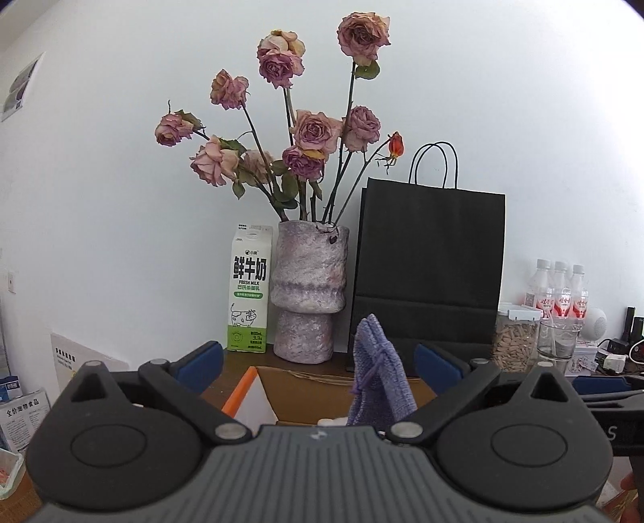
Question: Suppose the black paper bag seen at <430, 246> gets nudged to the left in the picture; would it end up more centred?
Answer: yes

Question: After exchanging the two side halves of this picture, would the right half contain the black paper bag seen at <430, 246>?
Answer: no

